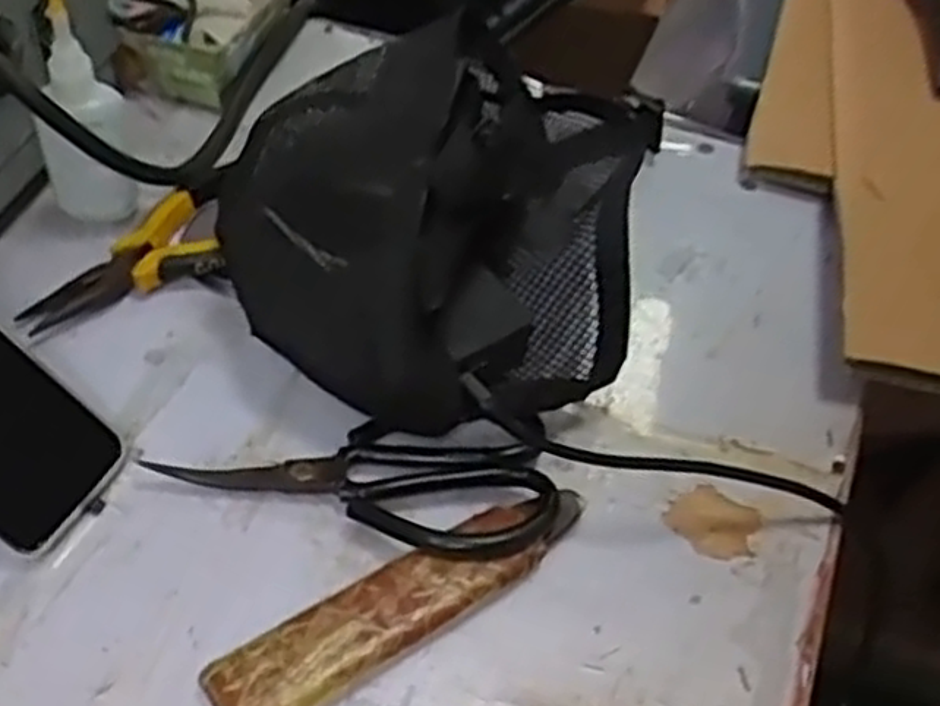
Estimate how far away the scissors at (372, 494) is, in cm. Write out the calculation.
Edges: (137, 460), (570, 520)
Actual size parallel to the image plane ≈ 20.2 cm
Apparent size = √((570 - 137)² + (520 - 460)²) = 437 px
Focal length ≈ 1020 px
Distance = focal length · actual size / apparent size = 1020 · 20.2 / 437 = 47.1 cm
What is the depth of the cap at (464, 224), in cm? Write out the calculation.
Edges: (217, 222), (627, 222)
Actual size parallel to the image plane ≈ 21.6 cm
Apparent size = 627 - 217 = 410 px
Distance = focal length · actual size / apparent size = 1020 · 21.6 / 410 = 53.7 cm
